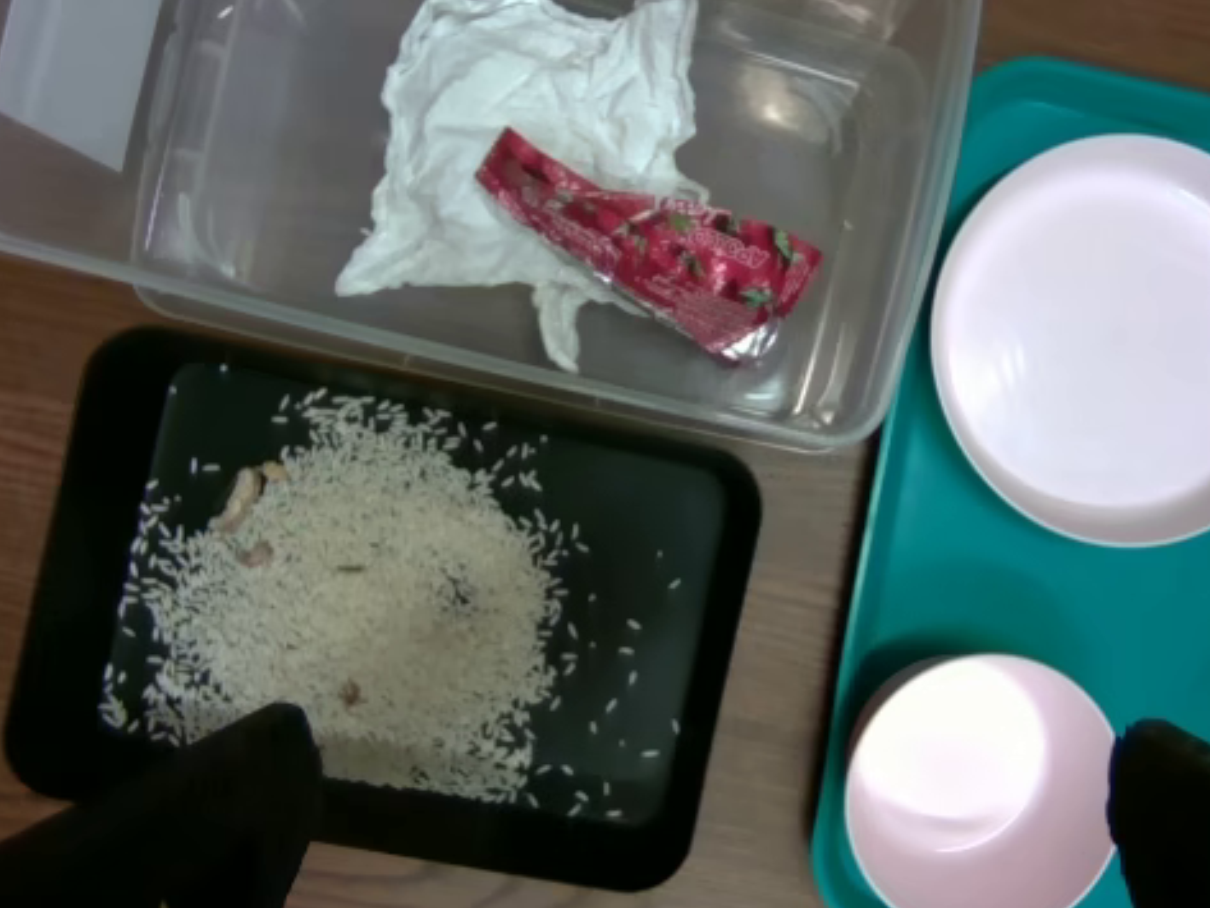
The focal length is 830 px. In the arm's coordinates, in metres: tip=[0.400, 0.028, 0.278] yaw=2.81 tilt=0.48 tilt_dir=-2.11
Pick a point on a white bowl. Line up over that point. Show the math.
White bowl: pixel (1129, 323)
Going straight down, the gripper lands at: (650, 540)
Error right in the image ≈ 0.224 m
Error up in the image ≈ 0.103 m
Image right, in the arm's axes = (cos(yaw), sin(yaw)) = (cos(2.81), sin(2.81)) = (-0.946, 0.326)
Image up, in the arm's axes = (-sin(yaw), cos(yaw)) = (-0.326, -0.946)
Move = error right × image right + error up × image up = 0.224 × (-0.946, 0.326) + 0.103 × (-0.326, -0.946) = (-0.245, -0.024) m
New position = tip + move = (0.400, 0.028) + (-0.245, -0.024) = (0.155, 0.004) m
Distance to move = √((-0.245)² + (-0.024)²) = 0.246 m
Lined up before the move (within 0.02 m)? 0.246 ≥ 0.02, so no
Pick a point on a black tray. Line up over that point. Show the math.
Black tray: pixel (661, 494)
Going straight down, the gripper lands at: (650, 540)
Error right in the image ≈ 0.005 m
Error up in the image ≈ 0.021 m
Image right, in the arm's axes = (cos(yaw), sin(yaw)) = (cos(2.81), sin(2.81)) = (-0.946, 0.326)
Image up, in the arm's axes = (-sin(yaw), cos(yaw)) = (-0.326, -0.946)
Move = error right × image right + error up × image up = 0.005 × (-0.946, 0.326) + 0.021 × (-0.326, -0.946) = (-0.012, -0.018) m
New position = tip + move = (0.400, 0.028) + (-0.012, -0.018) = (0.388, 0.010) m
Distance to move = √((-0.012)² + (-0.018)²) = 0.022 m
Lined up before the move (within 0.02 m)? 0.022 ≥ 0.02, so no
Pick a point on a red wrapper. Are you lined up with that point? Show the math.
Red wrapper: pixel (712, 267)
Going straight down, the gripper lands at: (650, 540)
Error right in the image ≈ 0.022 m
Error up in the image ≈ 0.114 m
Image right, in the arm's axes = (cos(yaw), sin(yaw)) = (cos(2.81), sin(2.81)) = (-0.946, 0.326)
Image up, in the arm's axes = (-sin(yaw), cos(yaw)) = (-0.326, -0.946)
Move = error right × image right + error up × image up = 0.022 × (-0.946, 0.326) + 0.114 × (-0.326, -0.946) = (-0.058, -0.101) m
New position = tip + move = (0.400, 0.028) + (-0.058, -0.101) = (0.342, -0.073) m
Distance to move = √((-0.058)² + (-0.101)²) = 0.116 m
Lined up (within 0.02 m)? 0.116 ≥ 0.02, so no
